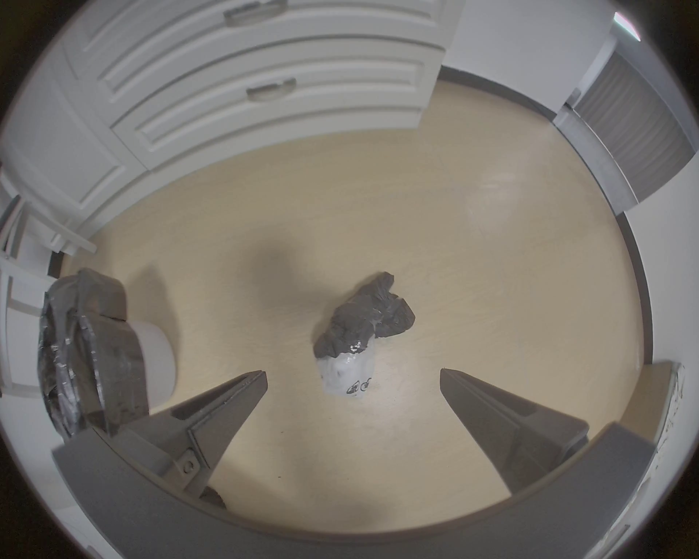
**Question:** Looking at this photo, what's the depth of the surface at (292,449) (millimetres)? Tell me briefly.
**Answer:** Estimated at 248 mm.

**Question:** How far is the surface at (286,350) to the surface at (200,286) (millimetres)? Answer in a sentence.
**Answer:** It's about 217 mm.

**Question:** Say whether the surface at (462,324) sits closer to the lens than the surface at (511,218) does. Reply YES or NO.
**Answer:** YES.

